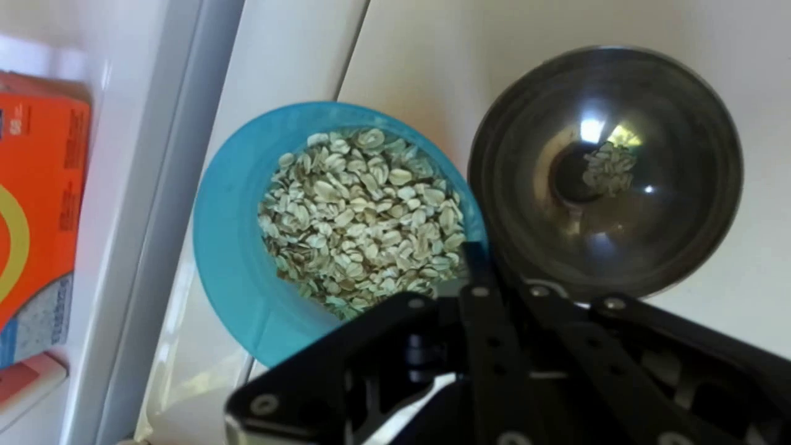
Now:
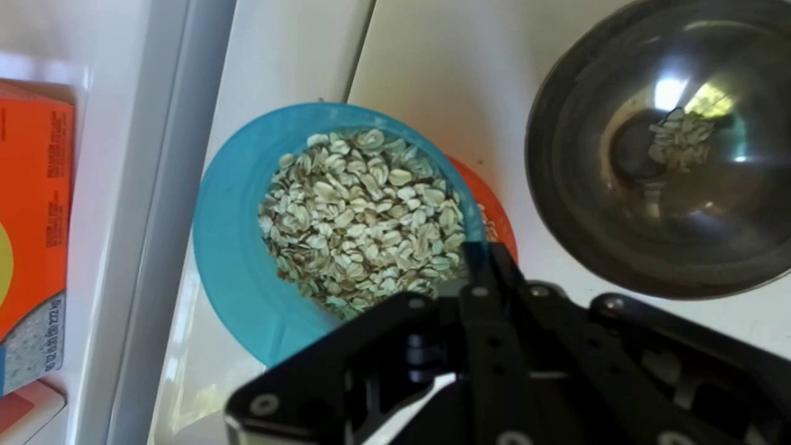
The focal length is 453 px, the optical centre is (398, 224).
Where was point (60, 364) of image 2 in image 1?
[64, 339]
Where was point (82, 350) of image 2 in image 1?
[85, 326]
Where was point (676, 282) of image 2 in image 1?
[586, 289]
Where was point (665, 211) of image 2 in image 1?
[584, 229]
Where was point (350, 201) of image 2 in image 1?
moved
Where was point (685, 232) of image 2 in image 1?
[598, 248]
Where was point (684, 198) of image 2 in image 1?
[600, 219]
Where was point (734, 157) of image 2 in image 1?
[645, 188]
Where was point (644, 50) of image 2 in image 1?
[568, 96]
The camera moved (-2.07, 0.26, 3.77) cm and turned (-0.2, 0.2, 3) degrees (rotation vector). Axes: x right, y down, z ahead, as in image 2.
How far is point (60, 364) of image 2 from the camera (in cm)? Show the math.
In image 1: (64, 339)
Lens distortion: small
Without the rotation = (64, 339) rotated by (0.2, -0.2, -3) degrees = (68, 355)
Disparity in y = 355 − 364 = -9 px, too small to triangulate
Estimated depth ≈ 37.6 cm
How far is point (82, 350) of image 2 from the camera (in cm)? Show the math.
In image 1: (85, 326)
Lens distortion: small
Without the rotation = (85, 326) rotated by (0.2, -0.2, -3) degrees = (89, 341)
Disparity in y = 341 − 350 = -9 px, too small to triangulate
Estimated depth ≈ 37.2 cm
